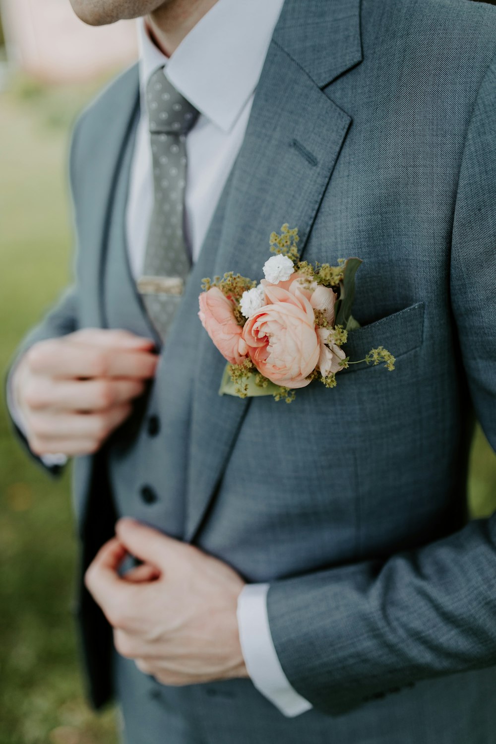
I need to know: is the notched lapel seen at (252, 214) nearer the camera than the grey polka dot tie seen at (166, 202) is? Yes.
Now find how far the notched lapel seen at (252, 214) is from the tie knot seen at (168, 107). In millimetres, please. 162 mm.
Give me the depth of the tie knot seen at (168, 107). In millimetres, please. 848 mm.
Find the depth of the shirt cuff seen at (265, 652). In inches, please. 31.5 in.
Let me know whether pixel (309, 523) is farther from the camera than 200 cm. No.
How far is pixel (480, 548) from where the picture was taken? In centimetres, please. 76.4 cm.
